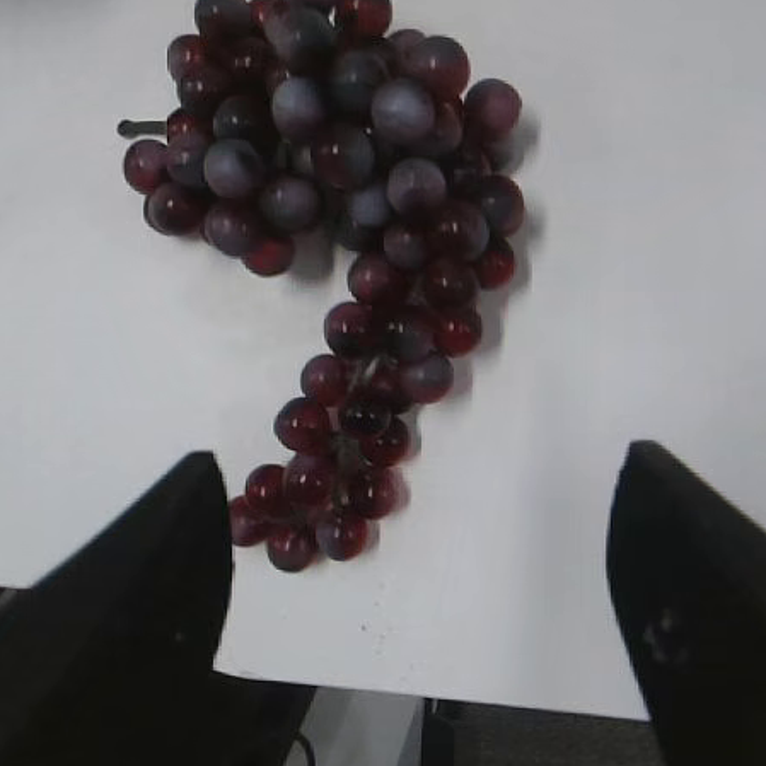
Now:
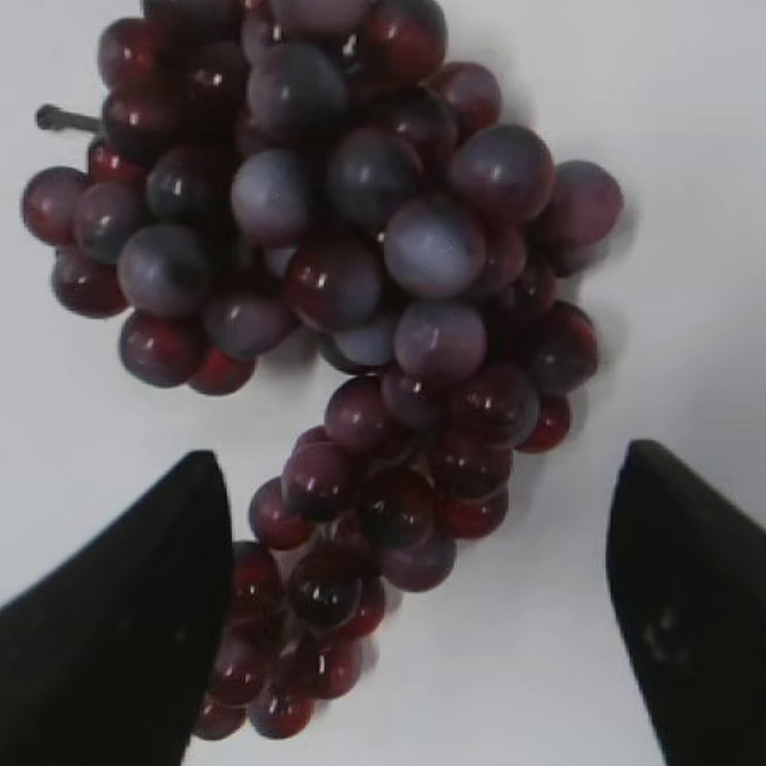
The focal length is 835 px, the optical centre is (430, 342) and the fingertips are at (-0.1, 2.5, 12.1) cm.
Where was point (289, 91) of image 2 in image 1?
[300, 34]
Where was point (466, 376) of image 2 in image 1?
[437, 206]
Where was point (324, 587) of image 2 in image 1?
[363, 409]
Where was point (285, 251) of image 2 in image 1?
[307, 149]
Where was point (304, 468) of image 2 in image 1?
[338, 317]
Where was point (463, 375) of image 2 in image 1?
[435, 206]
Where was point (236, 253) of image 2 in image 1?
[275, 162]
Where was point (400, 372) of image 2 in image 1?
[393, 228]
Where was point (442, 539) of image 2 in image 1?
[442, 359]
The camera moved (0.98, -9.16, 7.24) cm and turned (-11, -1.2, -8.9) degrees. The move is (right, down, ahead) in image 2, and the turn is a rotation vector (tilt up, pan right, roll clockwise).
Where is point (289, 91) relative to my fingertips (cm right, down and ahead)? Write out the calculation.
Match in image 1: (300, 34)
Lens distortion: small
With the camera's turn undone = (300, 34) rotated by (11, 1.2, 8.9) degrees = (373, -180)
Parallax in y = -180 - 91 = -271 px
Pixels from centre = -180 - 342 = -522 px
Depth = (focal length * move down - pixels from centre * move ahead) / parallax = (835 * (-9.16) - (-522) * 7.24) / (-271) = (-7648.6 - (-3779.28)) / (-271) = -3869.32 / (-271) = 14.3 cm
Right of the camera = (x - centre x) * depth / focal length = (289 - 430) * 14.3 / 835 = -2.4 cm
Down from the camera = (y - centre y) * depth / focal length = (91 - 342) * 14.3 / 835 = -4.3 cm
From the fingertips = (right, down, depth) - fingertips = (-2.4, -4.3, 14.3) - (-0.1, 2.5, 12.1) = (-2.3, -6.8, 2.2) cm
Between the fingers? no
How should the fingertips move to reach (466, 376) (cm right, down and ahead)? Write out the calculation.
Match in image 1: (437, 206)
Lens distortion: small
With the camera's turn undone = (437, 206) rotated by (11, 1.2, 8.9) degrees = (490, 39)
Parallax in y = 39 - 376 = -337 px
Pixels from centre = 39 - 342 = -303 px
Depth = (focal length * move down - pixels from centre * move ahead) / parallax = (835 * (-9.16) - (-303) * 7.24) / (-337) = (-7648.6 - (-2193.72)) / (-337) = -5454.88 / (-337) = 16.2 cm
Right of the camera = (x - centre x) * depth / focal length = (466 - 430) * 16.2 / 835 = 0.7 cm
Down from the camera = (y - centre y) * depth / focal length = (376 - 342) * 16.2 / 835 = 0.7 cm
From the fingertips = (right, down, depth) - fingertips = (0.7, 0.7, 16.2) - (-0.1, 2.5, 12.1) = (0.8, -1.8, 4.1) cm
Between the fingers? no
